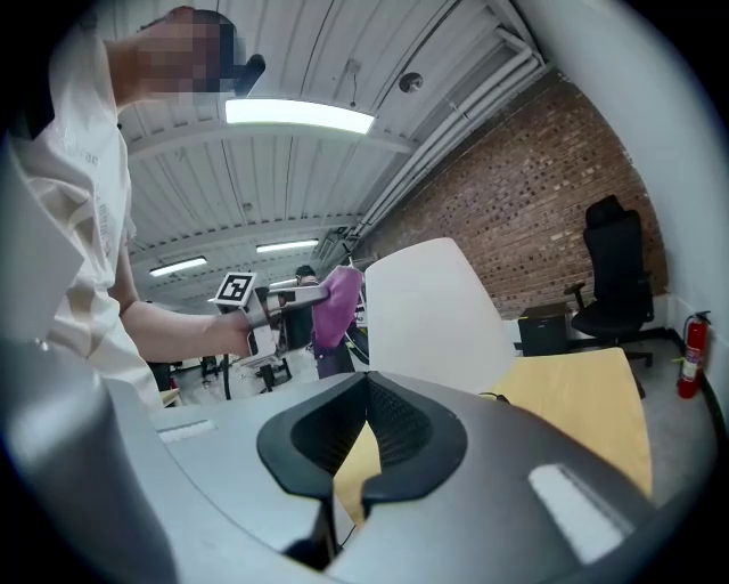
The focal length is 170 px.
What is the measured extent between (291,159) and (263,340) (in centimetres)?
227.0

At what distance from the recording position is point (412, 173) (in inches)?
80.46

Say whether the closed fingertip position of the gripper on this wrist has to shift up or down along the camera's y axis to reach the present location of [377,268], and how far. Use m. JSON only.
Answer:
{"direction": "up", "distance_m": 0.075}

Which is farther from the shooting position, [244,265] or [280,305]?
[244,265]

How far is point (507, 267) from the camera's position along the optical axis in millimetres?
1558

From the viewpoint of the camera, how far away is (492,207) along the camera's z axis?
153.8 cm

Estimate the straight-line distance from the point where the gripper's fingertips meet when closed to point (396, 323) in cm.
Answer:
9.5

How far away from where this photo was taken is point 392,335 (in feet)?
0.63

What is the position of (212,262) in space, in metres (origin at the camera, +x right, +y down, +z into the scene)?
(-3.506, -0.522, 3.115)

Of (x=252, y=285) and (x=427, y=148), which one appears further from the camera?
(x=427, y=148)

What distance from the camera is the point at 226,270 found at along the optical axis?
3.68 meters

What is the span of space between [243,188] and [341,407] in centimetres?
271.1

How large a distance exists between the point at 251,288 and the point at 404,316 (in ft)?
0.78

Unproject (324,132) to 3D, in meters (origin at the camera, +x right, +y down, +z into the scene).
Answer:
(-0.419, -1.486, 1.322)

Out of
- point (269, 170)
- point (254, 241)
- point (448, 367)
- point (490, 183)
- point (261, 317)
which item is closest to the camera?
point (448, 367)

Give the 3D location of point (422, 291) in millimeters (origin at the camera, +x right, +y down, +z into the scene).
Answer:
(60, 6, 183)

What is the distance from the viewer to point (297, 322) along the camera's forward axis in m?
0.29

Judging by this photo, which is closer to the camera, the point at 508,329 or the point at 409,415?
the point at 409,415

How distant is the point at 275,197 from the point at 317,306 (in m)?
2.69

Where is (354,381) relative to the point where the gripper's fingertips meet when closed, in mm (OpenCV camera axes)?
(0, 2, -15)

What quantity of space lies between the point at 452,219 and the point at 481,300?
225.6 cm

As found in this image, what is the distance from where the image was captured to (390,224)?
307.9cm

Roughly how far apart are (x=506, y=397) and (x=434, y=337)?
367 millimetres

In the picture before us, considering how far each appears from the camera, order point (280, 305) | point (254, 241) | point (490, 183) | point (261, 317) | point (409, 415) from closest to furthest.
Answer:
point (409, 415)
point (261, 317)
point (280, 305)
point (490, 183)
point (254, 241)

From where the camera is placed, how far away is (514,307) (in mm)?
1554

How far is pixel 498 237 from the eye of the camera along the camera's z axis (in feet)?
5.17

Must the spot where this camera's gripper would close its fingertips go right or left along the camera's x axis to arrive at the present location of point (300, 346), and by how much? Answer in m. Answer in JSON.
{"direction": "left", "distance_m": 0.115}
